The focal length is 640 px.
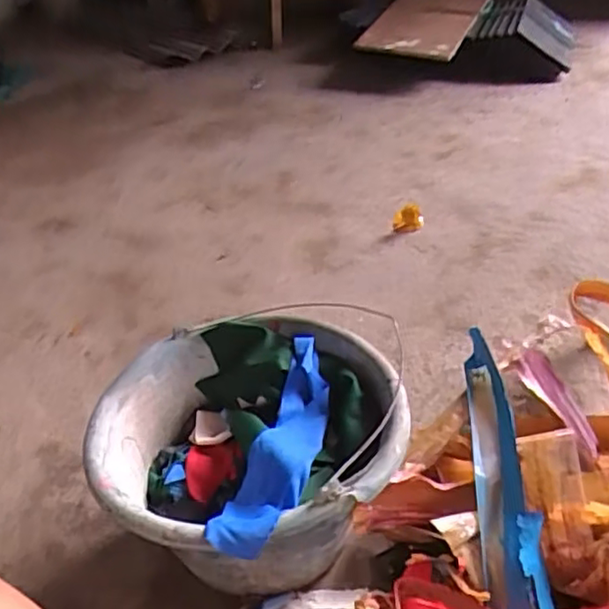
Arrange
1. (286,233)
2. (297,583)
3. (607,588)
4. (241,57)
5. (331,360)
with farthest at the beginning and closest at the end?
(241,57) → (286,233) → (331,360) → (297,583) → (607,588)

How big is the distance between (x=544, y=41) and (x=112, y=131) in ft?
3.474

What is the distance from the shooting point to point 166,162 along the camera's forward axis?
1.299 m

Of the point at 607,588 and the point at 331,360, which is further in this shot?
the point at 331,360

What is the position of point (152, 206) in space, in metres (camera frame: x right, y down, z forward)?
(-0.272, -0.173, 1.160)

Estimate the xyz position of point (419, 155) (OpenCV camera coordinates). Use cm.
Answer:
(22.1, -28.7, 126.3)

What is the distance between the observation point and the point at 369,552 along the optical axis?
0.577 meters

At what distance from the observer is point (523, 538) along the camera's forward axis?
508 millimetres

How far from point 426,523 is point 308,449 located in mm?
128

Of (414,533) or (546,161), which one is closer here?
(414,533)

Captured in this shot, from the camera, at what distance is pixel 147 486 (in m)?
0.576

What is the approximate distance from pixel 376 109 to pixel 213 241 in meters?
0.600

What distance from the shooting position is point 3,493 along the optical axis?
0.654 meters

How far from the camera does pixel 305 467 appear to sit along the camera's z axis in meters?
0.507

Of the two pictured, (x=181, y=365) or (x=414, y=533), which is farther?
(x=181, y=365)

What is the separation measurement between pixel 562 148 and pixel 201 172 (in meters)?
0.689

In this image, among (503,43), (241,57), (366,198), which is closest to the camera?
(366,198)

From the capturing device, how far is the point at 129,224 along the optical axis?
1074 mm

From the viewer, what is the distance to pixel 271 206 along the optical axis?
1.071 meters

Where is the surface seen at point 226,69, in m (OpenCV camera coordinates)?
(-0.204, -0.615, 1.728)

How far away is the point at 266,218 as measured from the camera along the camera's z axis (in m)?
1.052

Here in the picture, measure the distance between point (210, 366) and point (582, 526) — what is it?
356mm

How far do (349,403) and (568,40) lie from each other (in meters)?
1.478
